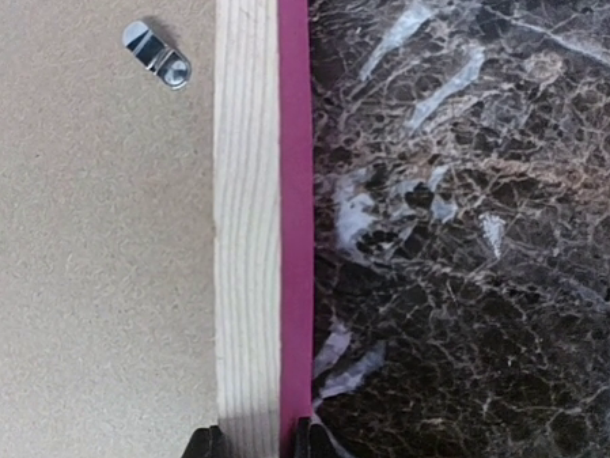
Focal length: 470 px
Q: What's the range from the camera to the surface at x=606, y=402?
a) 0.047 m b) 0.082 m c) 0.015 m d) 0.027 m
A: b) 0.082 m
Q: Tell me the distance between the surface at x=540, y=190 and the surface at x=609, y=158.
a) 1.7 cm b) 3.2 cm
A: a) 1.7 cm
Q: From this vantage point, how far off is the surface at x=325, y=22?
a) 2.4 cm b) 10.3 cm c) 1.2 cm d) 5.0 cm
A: b) 10.3 cm
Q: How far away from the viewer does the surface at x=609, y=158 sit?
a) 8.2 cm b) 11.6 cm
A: a) 8.2 cm
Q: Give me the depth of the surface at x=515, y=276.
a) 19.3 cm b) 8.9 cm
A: b) 8.9 cm
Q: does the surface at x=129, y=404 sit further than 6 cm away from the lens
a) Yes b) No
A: a) Yes
